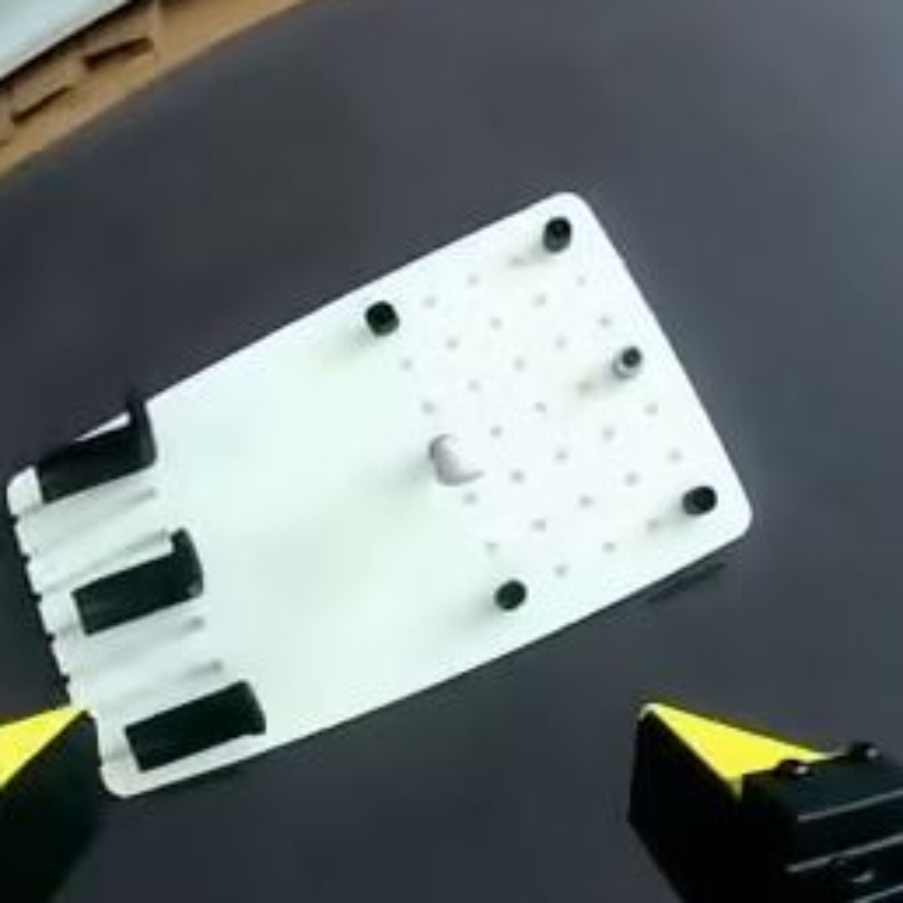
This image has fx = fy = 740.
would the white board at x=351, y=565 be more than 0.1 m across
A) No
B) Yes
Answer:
B
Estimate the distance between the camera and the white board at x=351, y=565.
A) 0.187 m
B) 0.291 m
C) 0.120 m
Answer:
B
